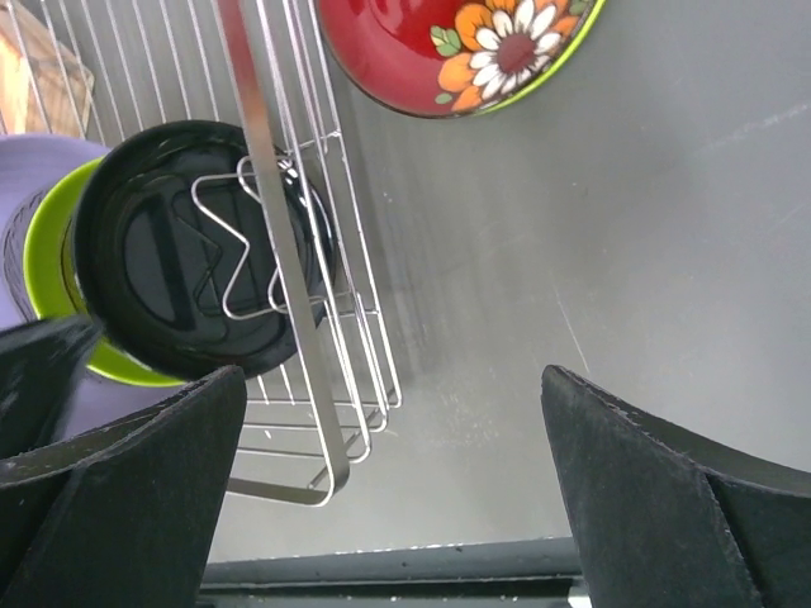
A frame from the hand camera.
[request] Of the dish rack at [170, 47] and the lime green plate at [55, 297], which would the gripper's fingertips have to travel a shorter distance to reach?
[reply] the lime green plate
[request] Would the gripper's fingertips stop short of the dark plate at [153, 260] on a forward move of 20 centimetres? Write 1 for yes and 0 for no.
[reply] 0
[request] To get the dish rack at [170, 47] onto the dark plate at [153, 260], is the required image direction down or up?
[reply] down
